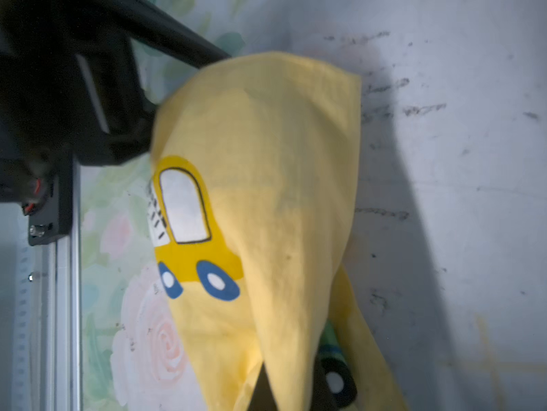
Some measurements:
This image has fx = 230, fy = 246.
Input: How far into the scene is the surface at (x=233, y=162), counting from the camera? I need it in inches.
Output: 3.0 inches from the camera.
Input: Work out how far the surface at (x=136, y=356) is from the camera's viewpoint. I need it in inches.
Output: Close to 6.8 inches.
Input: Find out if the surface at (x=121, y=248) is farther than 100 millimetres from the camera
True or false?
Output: true
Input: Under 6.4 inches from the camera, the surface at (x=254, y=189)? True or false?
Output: true
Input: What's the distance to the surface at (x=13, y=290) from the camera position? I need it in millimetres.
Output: It's about 288 millimetres away.
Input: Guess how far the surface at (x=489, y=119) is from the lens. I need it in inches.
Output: Close to 3.5 inches.
